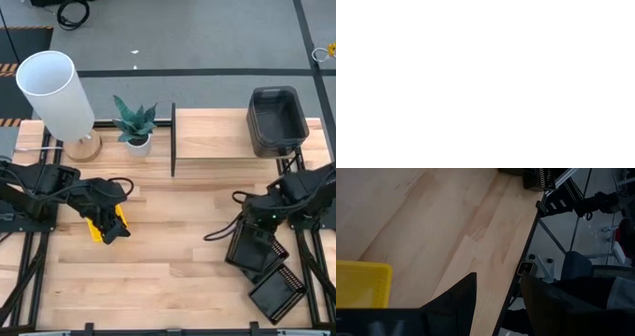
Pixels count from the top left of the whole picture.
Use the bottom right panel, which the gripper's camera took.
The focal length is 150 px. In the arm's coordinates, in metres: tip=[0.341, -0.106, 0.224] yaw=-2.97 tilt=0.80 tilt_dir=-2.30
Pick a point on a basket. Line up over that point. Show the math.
Basket: pixel (359, 285)
Spot straight below the gripper: (416, 274)
Gap right in the picture: about -0.084 m
Gap up in the picture: about -0.015 m
Picture right, in the arm's axes = (cos(yaw), sin(yaw)) = (cos(-2.97), sin(-2.97)) = (-0.985, -0.171)
Picture up, in the arm's axes = (-sin(yaw), cos(yaw)) = (0.171, -0.985)
Move = gap right * picture right + gap up * picture up = -0.084 * (-0.985, -0.171) + (-0.015) * (0.171, -0.985) = (0.080, 0.029) m
Target = tip + move = (0.341, -0.106) + (0.080, 0.029) = (0.421, -0.077) m
Distance to move = sqrt(0.080^2 + 0.029^2) = 0.085 m
Lined up before the move (within 0.02 m)? 0.085 >= 0.02, so no
